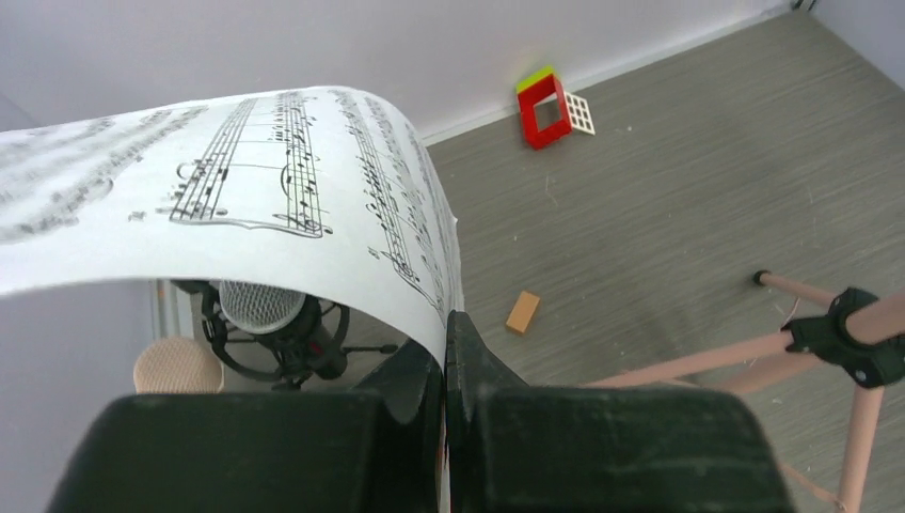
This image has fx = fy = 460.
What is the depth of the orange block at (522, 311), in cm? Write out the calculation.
Actual span ≈ 5.2 cm
Edge pixels: (513, 331), (531, 294)
Apparent span = √((531 - 513)² + (331 - 294)²) = 41 px
Depth = focal length · actual span / apparent span = 460 · 5.2 / 41 = 58.3 cm
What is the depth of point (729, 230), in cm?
61.9
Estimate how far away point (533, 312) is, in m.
0.576
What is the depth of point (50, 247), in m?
0.078
